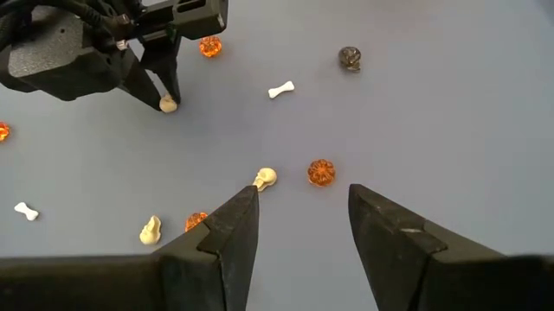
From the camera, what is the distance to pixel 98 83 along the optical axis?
177 millimetres

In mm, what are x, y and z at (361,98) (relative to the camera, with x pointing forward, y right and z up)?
(257, 78, 49)

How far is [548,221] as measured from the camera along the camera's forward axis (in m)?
0.203

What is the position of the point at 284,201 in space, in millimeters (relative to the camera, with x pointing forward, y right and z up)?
(241, 7, -42)

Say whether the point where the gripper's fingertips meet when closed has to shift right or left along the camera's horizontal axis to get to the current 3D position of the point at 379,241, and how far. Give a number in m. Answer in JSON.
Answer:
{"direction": "right", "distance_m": 0.019}

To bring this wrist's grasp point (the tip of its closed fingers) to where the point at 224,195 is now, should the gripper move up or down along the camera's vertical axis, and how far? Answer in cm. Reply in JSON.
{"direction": "down", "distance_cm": 2.0}

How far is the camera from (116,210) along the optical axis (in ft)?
0.874

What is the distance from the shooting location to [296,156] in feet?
0.824

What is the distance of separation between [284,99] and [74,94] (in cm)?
16.6

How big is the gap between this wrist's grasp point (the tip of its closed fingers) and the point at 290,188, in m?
0.135

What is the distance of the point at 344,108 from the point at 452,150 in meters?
0.095

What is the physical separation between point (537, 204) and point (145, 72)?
34.5 cm

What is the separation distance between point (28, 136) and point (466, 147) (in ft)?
1.451

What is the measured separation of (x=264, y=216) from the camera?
9.46 inches

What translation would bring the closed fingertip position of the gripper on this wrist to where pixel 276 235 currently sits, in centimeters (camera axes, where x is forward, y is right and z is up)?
(12.5, -1.0, -5.1)

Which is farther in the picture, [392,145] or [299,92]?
[299,92]

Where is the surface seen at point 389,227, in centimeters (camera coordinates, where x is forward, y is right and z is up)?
(7.3, 3.0, -2.0)

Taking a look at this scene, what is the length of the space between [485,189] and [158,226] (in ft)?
0.895

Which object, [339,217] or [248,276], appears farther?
[339,217]

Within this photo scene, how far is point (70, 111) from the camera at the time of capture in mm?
312

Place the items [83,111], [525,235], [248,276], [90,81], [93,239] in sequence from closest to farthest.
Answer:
[248,276] < [90,81] < [525,235] < [93,239] < [83,111]

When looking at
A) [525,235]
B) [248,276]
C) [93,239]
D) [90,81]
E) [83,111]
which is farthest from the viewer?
[83,111]

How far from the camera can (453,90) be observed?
0.244m

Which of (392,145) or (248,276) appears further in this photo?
(392,145)

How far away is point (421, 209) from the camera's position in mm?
220

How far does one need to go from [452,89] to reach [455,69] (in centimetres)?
2.1

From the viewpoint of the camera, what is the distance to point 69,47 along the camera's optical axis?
15.8 centimetres
